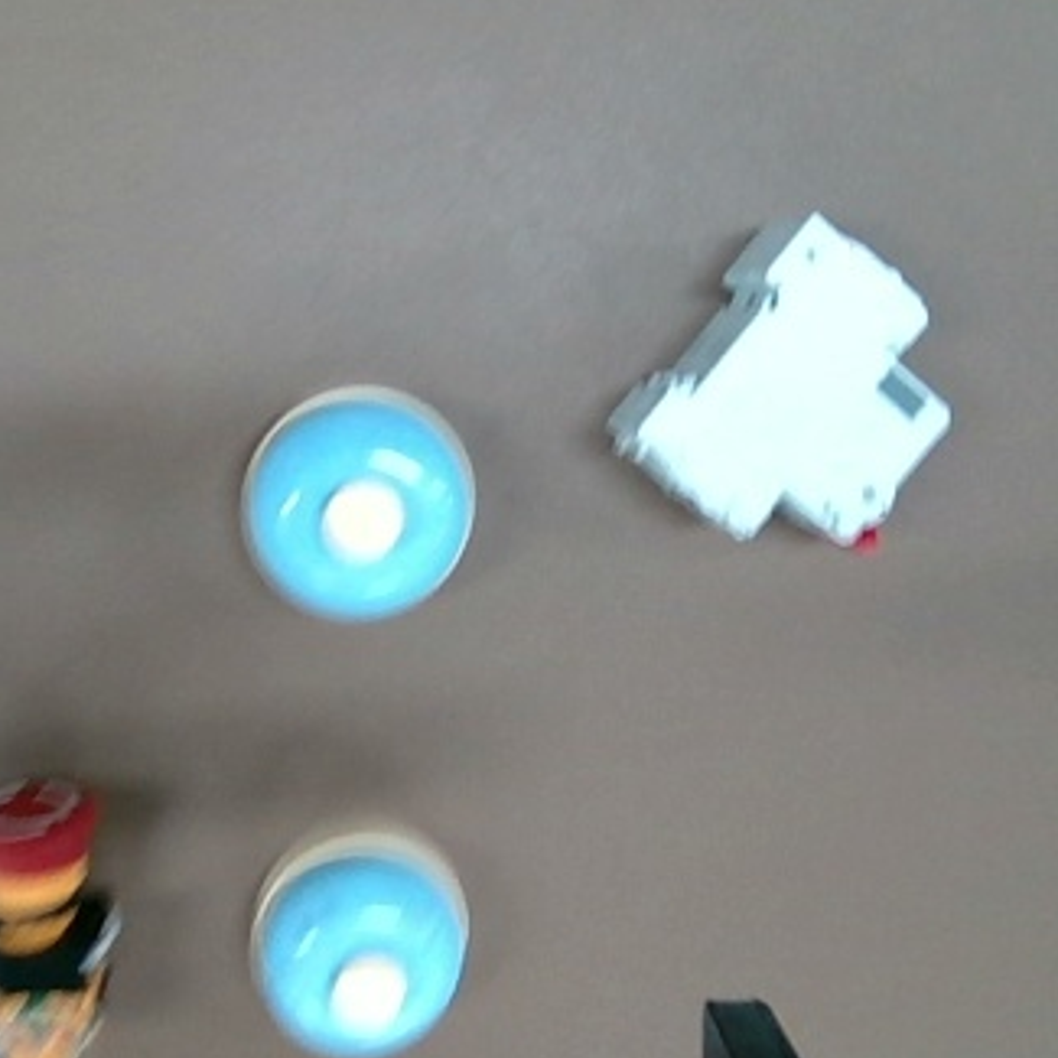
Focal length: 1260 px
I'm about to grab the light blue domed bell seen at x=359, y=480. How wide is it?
6.2 centimeters

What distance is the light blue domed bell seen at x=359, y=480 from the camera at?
32.4 centimeters

